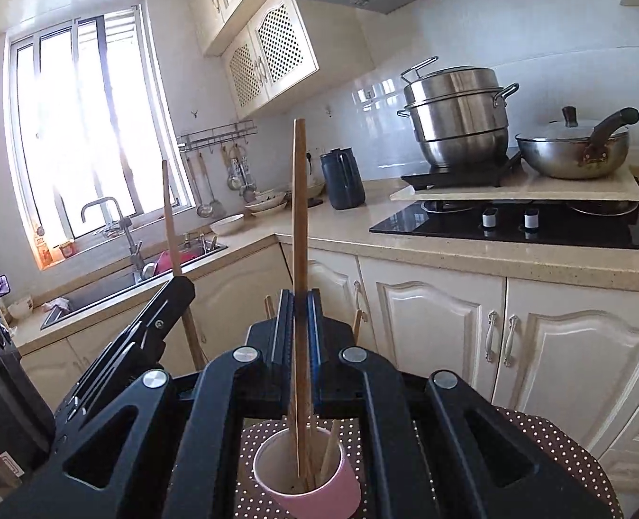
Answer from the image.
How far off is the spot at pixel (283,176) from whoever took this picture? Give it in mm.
1667
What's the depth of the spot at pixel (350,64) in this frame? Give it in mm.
953
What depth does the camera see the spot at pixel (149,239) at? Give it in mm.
1259
